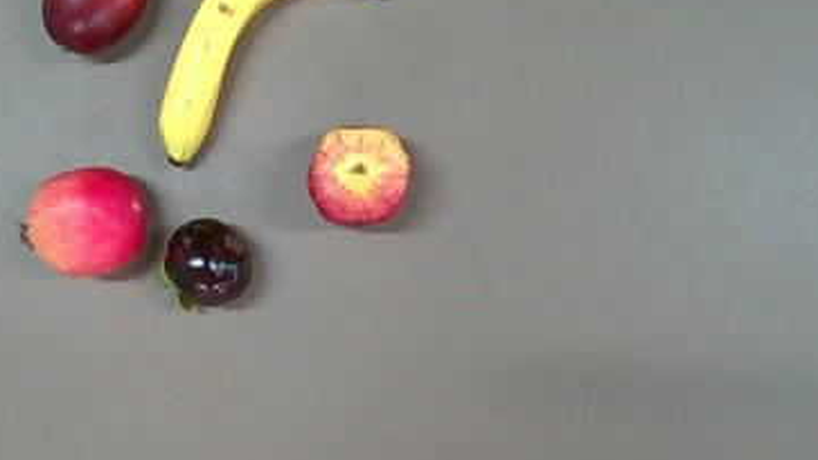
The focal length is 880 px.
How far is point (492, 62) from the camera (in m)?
0.61
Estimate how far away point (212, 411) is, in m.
0.65
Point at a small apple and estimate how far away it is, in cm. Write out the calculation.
Position in the image: (361, 170)
Endpoints: (309, 175), (411, 175)
Size in the image = 411 - 309 = 102 px
True size ≈ 6.5 cm
Distance from the camera = focal length × true size / size in the image = 880 × 6.5 / 102 = 56.1 cm
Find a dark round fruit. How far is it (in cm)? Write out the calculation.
Position in the image: (206, 260)
Endpoints: (165, 262), (251, 262)
Size in the image = 251 - 165 = 86 px
True size ≈ 5.8 cm
Distance from the camera = focal length × true size / size in the image = 880 × 5.8 / 86 = 59.3 cm
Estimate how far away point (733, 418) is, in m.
0.63
